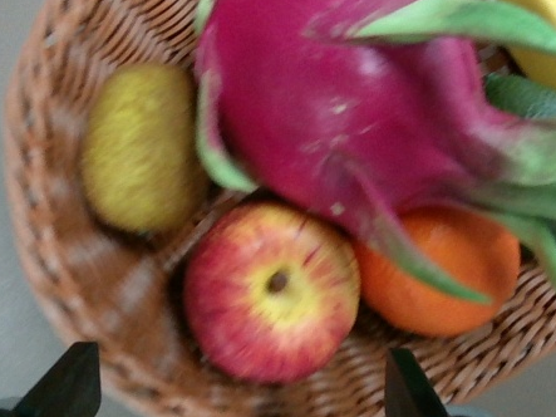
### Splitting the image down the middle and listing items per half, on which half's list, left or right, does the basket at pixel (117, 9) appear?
left

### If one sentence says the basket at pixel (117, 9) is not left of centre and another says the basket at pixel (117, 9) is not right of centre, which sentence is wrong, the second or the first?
the first

